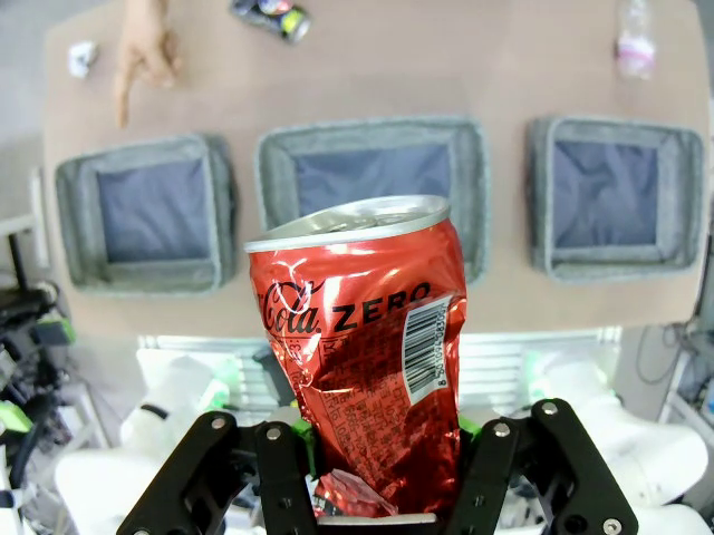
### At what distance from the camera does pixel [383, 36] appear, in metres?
About 0.500 metres.

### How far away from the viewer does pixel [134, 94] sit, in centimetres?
About 53.7 centimetres.

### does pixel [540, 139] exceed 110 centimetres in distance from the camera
No.

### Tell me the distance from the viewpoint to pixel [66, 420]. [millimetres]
About 1813 millimetres.

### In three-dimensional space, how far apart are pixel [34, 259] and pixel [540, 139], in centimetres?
About 212.2 centimetres.

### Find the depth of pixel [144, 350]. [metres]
About 0.829 metres.

